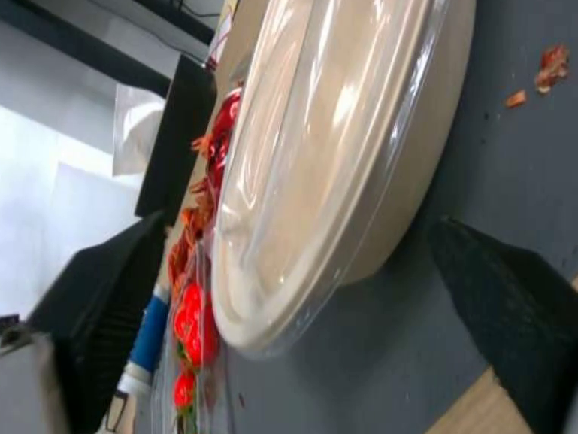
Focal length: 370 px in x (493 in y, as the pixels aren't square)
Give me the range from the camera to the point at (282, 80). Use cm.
I'd estimate 22 centimeters.
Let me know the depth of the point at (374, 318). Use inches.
7 inches.
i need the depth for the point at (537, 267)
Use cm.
About 10 centimeters from the camera.
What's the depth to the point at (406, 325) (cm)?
17 centimeters, roughly.
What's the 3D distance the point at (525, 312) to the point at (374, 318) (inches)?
Approximately 4 inches.
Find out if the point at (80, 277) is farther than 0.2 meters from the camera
no
